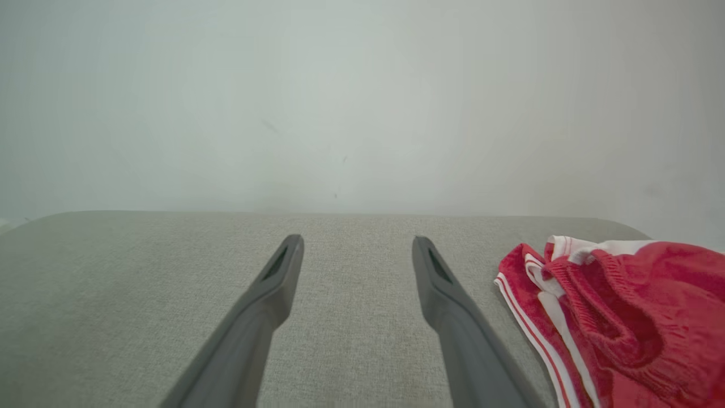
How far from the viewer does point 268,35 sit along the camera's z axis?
1.726 ft

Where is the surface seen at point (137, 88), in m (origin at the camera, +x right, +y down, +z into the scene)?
(-0.490, -0.252, 0.595)

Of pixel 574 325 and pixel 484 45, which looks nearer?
pixel 574 325

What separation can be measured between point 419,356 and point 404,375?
20 millimetres

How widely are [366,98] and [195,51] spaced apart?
0.357 metres

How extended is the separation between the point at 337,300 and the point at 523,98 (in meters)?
0.538

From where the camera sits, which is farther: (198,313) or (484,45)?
(484,45)

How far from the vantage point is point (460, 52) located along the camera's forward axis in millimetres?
515

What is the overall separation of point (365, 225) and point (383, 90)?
308mm

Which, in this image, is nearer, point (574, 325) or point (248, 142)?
point (574, 325)

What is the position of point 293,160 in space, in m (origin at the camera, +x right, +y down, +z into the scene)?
(-0.158, -0.099, 0.651)

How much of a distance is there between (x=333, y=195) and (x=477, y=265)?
44.2cm

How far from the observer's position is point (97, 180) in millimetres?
727

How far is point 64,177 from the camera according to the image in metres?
0.731

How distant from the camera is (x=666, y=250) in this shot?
204 mm

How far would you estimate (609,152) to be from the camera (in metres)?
0.582

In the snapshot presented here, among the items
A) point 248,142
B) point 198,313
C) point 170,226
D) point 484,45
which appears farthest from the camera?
point 248,142

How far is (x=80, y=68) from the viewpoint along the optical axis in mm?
582

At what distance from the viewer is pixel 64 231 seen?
41.2 centimetres

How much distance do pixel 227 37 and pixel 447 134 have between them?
18.94 inches

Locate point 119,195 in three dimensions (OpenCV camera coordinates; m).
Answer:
(-0.662, -0.021, 0.745)

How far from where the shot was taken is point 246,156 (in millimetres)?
655

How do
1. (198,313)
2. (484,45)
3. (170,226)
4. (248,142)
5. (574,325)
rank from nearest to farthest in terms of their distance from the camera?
(574,325), (198,313), (170,226), (484,45), (248,142)
